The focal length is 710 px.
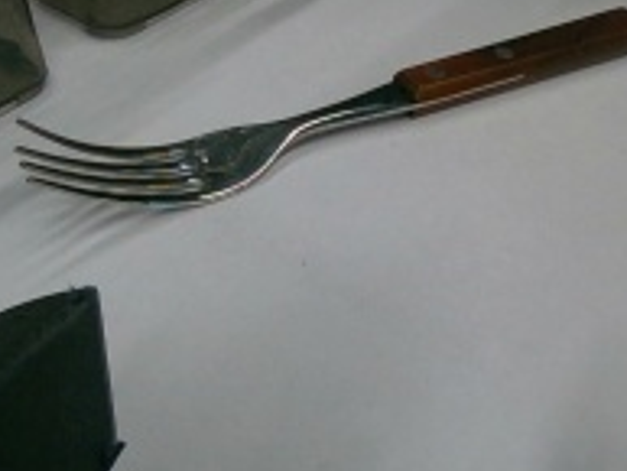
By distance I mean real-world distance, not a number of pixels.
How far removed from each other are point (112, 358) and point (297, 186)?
0.216 feet

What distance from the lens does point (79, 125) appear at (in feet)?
0.667

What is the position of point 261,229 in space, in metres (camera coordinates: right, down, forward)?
(-0.012, -0.001, 0.179)

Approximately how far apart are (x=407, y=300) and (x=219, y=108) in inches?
3.34

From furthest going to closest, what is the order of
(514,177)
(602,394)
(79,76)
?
(79,76), (514,177), (602,394)

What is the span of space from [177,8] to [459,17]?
0.320 ft

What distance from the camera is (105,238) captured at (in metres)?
0.175

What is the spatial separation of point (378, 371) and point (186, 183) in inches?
2.87

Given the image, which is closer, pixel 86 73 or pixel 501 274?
pixel 501 274

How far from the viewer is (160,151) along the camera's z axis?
195 mm

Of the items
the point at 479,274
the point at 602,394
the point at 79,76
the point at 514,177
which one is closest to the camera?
the point at 602,394

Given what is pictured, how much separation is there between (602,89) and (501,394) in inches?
5.01

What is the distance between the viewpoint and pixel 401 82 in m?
0.209

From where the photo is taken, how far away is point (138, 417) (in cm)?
14.3

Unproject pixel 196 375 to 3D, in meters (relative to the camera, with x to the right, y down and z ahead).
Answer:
(-0.024, 0.029, 0.150)

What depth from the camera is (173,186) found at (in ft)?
0.613

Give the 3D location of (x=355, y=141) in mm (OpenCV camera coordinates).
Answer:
(13, -27, 203)

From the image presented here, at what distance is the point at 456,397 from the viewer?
0.483 ft

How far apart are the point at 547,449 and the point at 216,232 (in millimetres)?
93

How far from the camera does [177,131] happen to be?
0.665 feet

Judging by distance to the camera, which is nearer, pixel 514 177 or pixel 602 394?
pixel 602 394

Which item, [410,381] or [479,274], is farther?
[479,274]

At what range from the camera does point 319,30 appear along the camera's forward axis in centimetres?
24.1
